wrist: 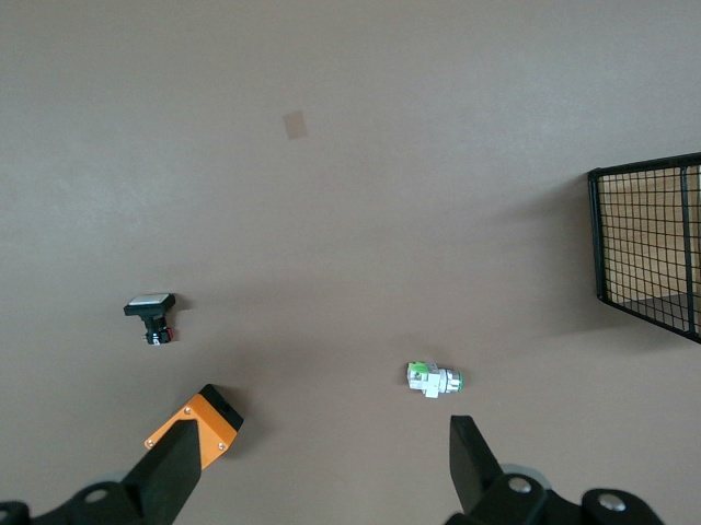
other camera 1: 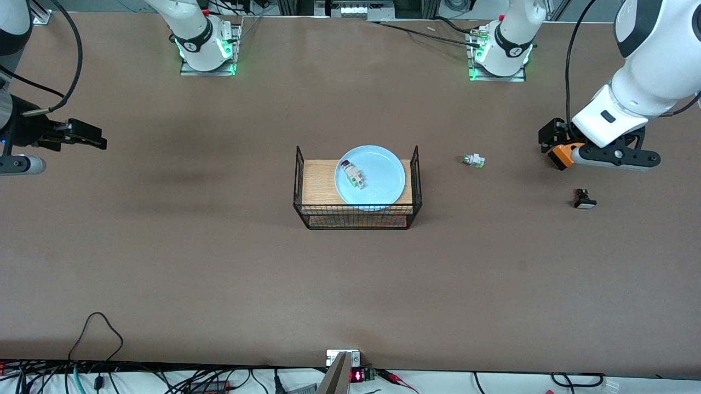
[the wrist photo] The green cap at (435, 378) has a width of 1.5 in.
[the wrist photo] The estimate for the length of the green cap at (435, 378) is 2.7 in.
